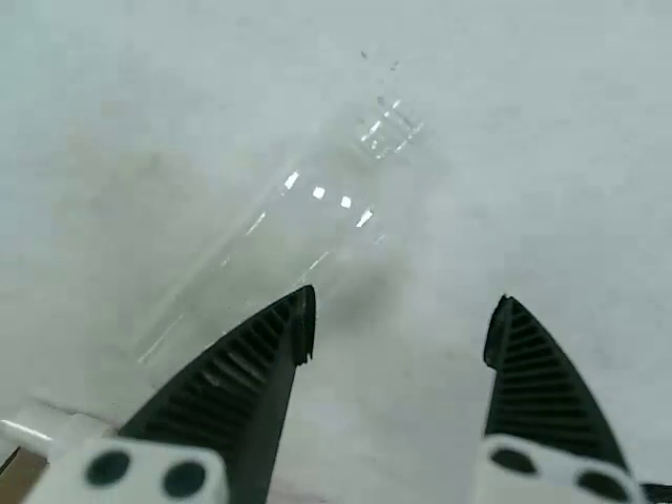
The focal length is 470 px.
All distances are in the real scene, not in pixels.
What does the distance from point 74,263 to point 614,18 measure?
183mm

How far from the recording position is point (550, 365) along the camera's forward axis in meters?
0.10

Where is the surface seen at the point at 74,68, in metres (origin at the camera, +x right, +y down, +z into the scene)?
(-0.075, -0.051, 0.131)

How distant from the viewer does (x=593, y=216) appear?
15.5 cm

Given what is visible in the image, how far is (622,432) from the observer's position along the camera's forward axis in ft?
0.63

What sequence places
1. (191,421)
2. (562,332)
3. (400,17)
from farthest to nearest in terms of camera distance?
1. (562,332)
2. (400,17)
3. (191,421)

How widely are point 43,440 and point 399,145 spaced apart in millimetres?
187

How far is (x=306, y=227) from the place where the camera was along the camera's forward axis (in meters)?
0.16

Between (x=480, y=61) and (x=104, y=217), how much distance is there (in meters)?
0.12

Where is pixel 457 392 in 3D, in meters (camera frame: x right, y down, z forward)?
(0.043, 0.054, 0.182)

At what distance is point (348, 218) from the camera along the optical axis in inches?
6.11

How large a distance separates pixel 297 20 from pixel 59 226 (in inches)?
3.92

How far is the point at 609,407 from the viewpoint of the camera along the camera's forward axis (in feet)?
0.62

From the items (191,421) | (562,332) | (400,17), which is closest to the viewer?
(191,421)

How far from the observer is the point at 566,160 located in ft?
0.48

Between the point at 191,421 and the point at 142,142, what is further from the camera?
the point at 142,142

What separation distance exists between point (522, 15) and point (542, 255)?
0.07 meters

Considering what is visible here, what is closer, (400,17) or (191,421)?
(191,421)

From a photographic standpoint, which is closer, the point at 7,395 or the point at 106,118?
the point at 106,118

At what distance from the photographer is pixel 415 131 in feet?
0.46

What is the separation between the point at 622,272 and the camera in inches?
6.44

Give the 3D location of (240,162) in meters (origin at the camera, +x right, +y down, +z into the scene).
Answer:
(-0.032, -0.028, 0.145)

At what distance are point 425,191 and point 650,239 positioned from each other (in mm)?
78
